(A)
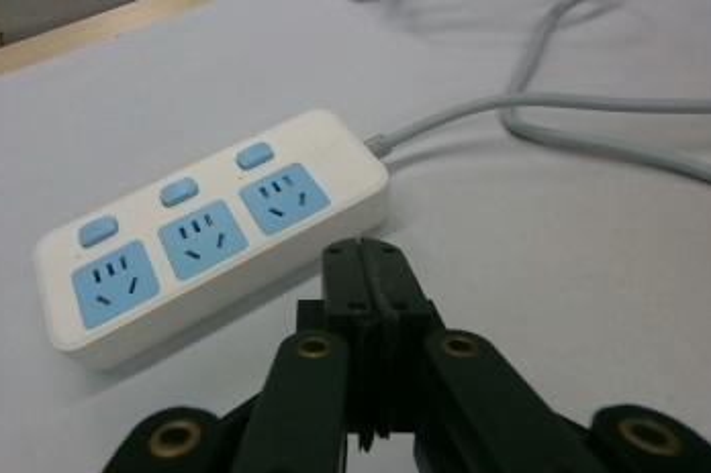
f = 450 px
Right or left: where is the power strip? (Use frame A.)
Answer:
left
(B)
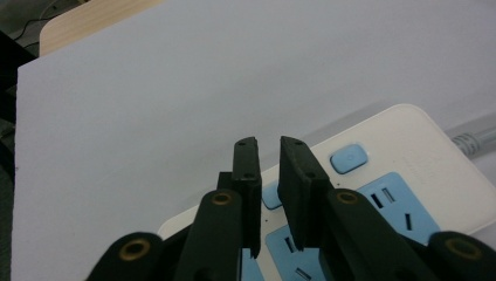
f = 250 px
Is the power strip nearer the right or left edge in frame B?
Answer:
right
